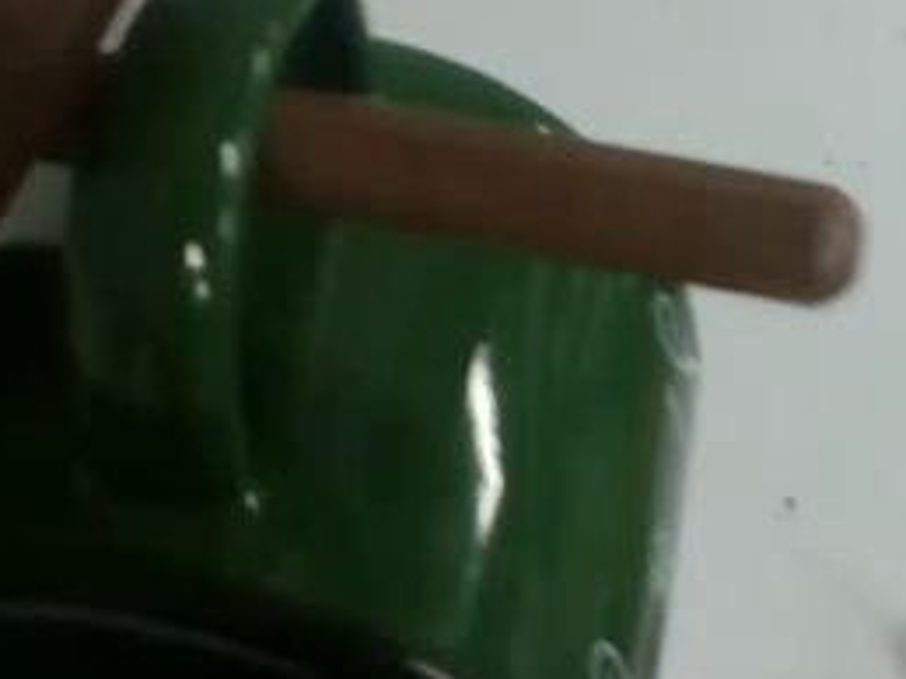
<question>If you measured from the camera, would the rounded wooden peg at (554, 197) or the mug at (411, 421) be closer?</question>
<answer>the rounded wooden peg</answer>
<question>Report the longest visible dimension of the rounded wooden peg at (554, 197).</question>
<answer>46 mm</answer>
<question>Could you tell me how far apart the mug at (411, 421) and the rounded wooden peg at (554, 197) really are?</question>
<answer>32 mm</answer>
